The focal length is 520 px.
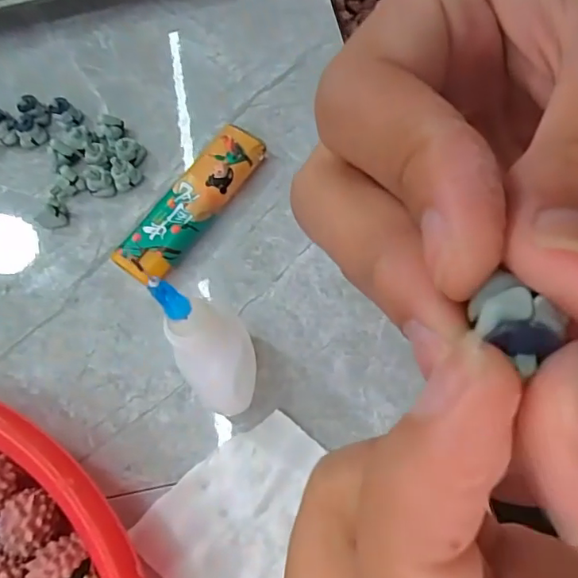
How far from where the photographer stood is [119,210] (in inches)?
8.98

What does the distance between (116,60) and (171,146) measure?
63 mm

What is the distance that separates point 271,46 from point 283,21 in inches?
0.70

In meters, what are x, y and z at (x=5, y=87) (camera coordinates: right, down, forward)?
(-0.140, -0.099, 0.258)

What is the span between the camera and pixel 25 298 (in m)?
0.217

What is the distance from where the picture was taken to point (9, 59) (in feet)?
0.873

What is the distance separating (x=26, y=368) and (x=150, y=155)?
105 mm

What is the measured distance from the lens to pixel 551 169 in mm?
73

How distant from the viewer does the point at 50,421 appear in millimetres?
196

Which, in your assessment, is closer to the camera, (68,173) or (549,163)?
(549,163)

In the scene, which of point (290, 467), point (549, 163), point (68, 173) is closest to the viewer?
point (549, 163)

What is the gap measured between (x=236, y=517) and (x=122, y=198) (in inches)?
5.50

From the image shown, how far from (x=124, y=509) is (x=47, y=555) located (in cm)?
2.8

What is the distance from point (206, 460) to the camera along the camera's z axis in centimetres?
18.4

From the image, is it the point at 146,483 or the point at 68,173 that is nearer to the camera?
the point at 146,483

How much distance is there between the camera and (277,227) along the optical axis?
0.219 m

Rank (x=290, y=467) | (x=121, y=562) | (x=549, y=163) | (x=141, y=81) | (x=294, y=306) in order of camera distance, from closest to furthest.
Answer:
(x=549, y=163) < (x=121, y=562) < (x=290, y=467) < (x=294, y=306) < (x=141, y=81)

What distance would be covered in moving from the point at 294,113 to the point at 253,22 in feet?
0.201

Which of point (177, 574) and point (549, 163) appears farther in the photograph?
point (177, 574)

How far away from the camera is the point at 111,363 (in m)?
0.203

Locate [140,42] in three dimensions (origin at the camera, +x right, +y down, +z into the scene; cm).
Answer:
(-7.5, -12.5, 26.6)

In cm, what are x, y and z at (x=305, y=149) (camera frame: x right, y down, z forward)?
(0.7, -6.2, 23.2)

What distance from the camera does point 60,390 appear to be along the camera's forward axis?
201 millimetres
